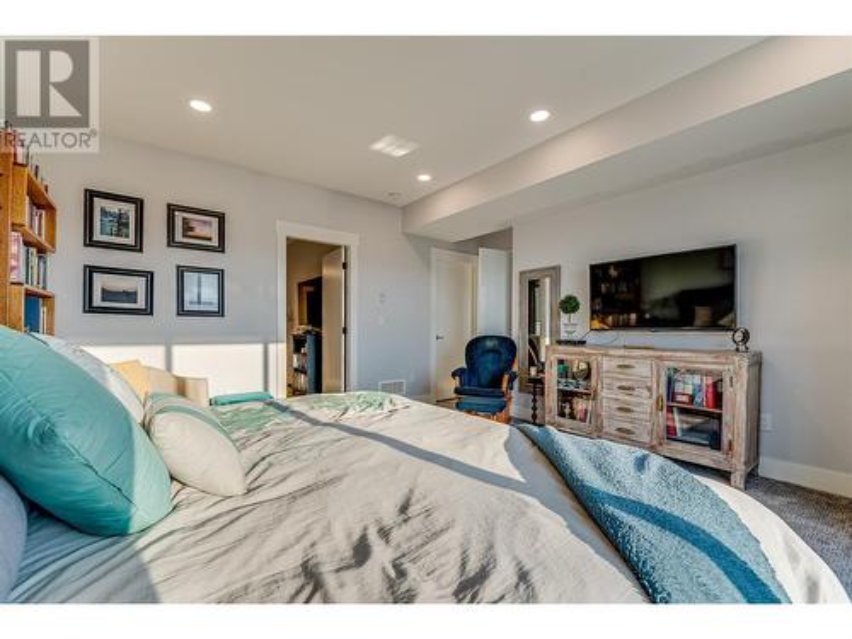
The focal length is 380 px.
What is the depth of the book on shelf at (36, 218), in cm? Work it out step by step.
Edge pixels: (28, 198), (43, 237)
True size ≈ 26.0 cm
Apparent size = √((43 − 28)² + (237 − 198)²) = 42 px
Distance = focal length × true size / apparent size = 380 × 26.0 / 42 = 235.2 cm
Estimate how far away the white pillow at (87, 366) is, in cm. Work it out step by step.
Edge pixels: (33, 332), (142, 424)
True size ≈ 45.1 cm
Apparent size = √((142 − 33)² + (424 − 332)²) = 143 px
Distance = focal length × true size / apparent size = 380 × 45.1 / 143 = 119.8 cm
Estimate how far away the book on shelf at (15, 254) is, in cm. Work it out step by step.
Edge pixels: (16, 231), (16, 282)
True size ≈ 26.0 cm
Apparent size = 282 − 231 = 51 px
Distance = focal length × true size / apparent size = 380 × 26.0 / 51 = 193.7 cm
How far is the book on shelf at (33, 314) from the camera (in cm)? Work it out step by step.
Edge pixels: (34, 295), (34, 332)
True size ≈ 22.3 cm
Apparent size = 332 − 295 = 37 px
Distance = focal length × true size / apparent size = 380 × 22.3 / 37 = 229.0 cm
